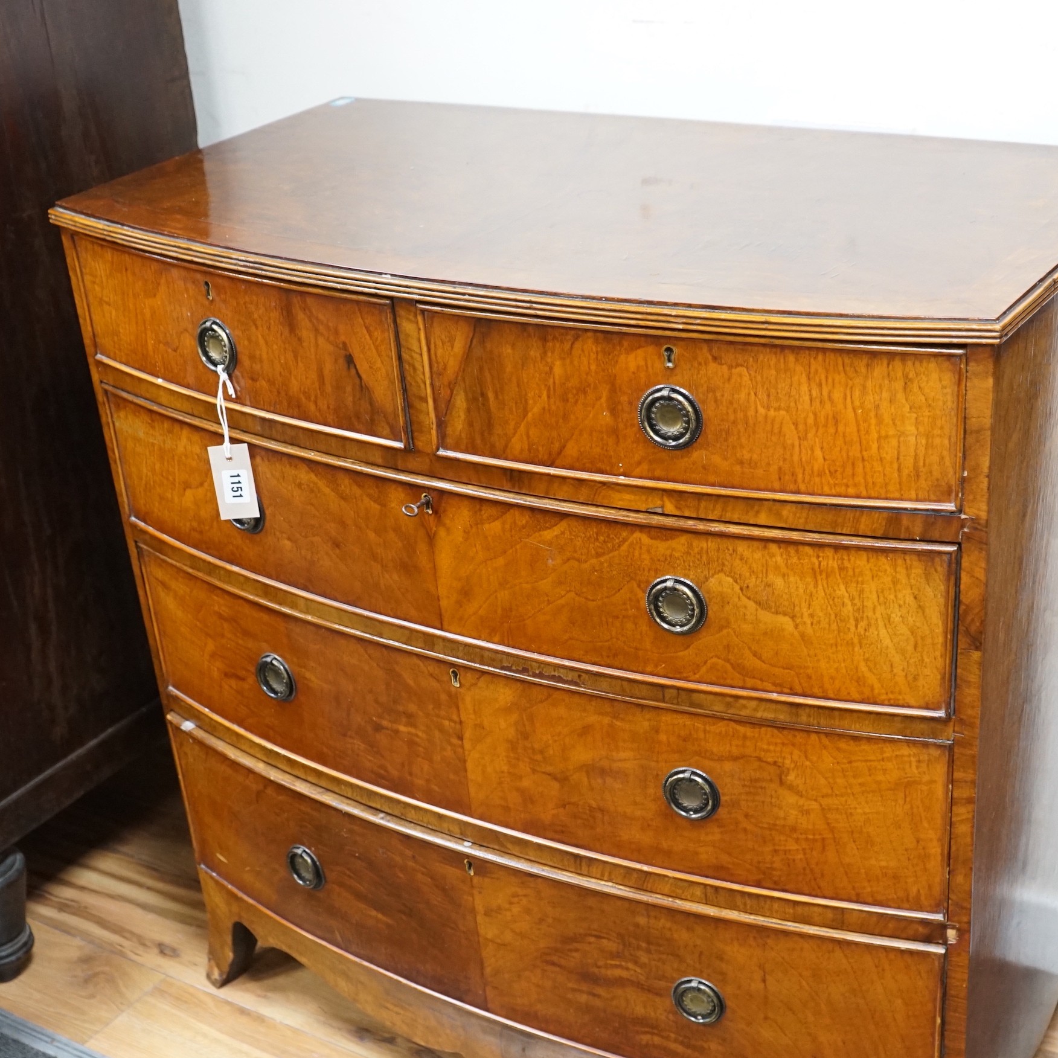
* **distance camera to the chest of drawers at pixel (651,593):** 2.21 m
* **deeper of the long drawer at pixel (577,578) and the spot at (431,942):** the spot at (431,942)
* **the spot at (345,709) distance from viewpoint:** 2.50 m
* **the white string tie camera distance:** 2.39 m
